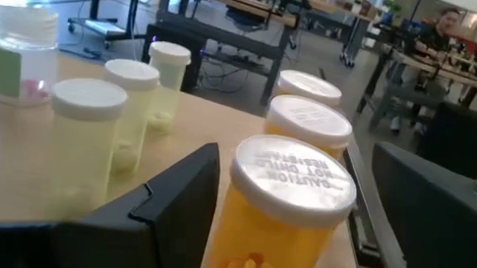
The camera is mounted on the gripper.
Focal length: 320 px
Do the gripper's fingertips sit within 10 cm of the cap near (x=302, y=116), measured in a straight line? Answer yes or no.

Yes

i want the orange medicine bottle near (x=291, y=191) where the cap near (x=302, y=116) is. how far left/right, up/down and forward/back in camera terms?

Right: 1.0 cm, up: 1.9 cm and forward: 7.0 cm

